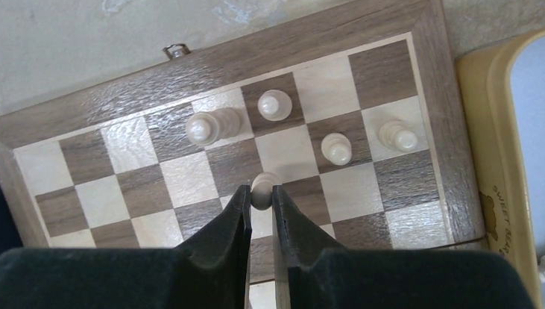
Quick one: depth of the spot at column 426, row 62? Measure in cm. 17.1 cm.
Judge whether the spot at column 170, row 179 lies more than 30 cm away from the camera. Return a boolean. False
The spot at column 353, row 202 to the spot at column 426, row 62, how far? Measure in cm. 8.5 cm.
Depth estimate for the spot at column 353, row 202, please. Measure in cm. 18.7 cm.
